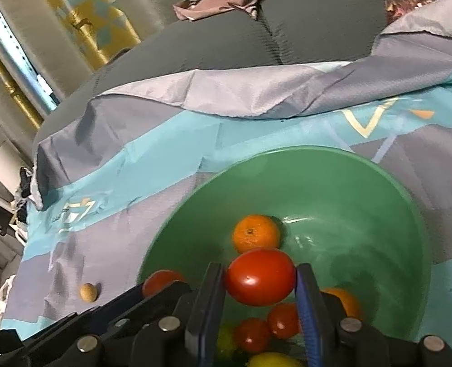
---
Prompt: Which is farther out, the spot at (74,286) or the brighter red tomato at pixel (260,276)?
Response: the spot at (74,286)

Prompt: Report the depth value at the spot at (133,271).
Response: around 33.4 centimetres

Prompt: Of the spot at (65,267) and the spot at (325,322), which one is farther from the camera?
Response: the spot at (65,267)

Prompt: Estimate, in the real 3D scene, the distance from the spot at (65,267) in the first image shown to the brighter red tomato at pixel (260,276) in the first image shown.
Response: around 42.2 centimetres

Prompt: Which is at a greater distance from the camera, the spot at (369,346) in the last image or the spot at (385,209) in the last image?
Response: the spot at (385,209) in the last image

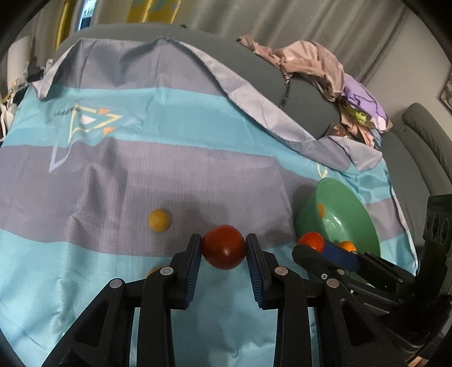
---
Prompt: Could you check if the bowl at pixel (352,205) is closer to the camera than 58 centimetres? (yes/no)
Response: yes

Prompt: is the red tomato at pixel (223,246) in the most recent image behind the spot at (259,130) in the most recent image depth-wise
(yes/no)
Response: no

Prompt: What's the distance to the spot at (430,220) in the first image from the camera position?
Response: around 19.3 centimetres

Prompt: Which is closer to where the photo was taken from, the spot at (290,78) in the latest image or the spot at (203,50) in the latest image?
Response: the spot at (203,50) in the latest image

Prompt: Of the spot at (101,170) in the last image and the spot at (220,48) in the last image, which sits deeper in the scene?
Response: the spot at (220,48) in the last image

